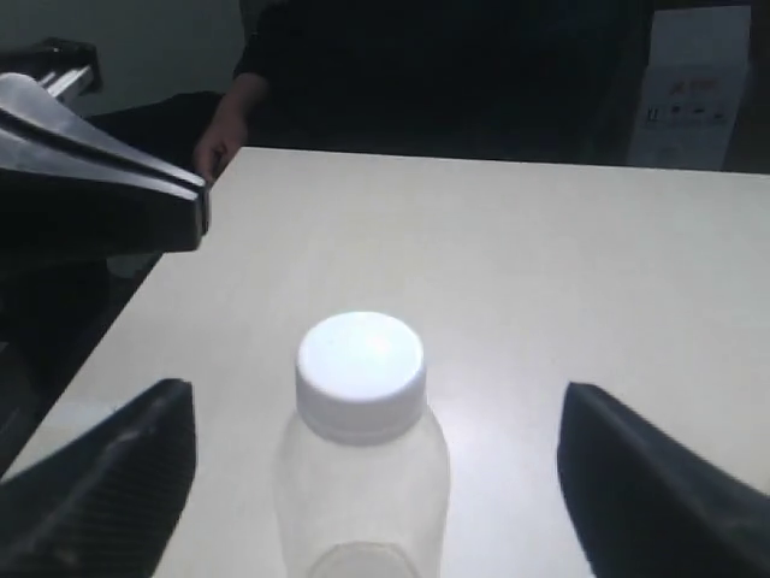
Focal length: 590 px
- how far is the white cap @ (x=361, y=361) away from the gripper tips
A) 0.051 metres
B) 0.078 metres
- A
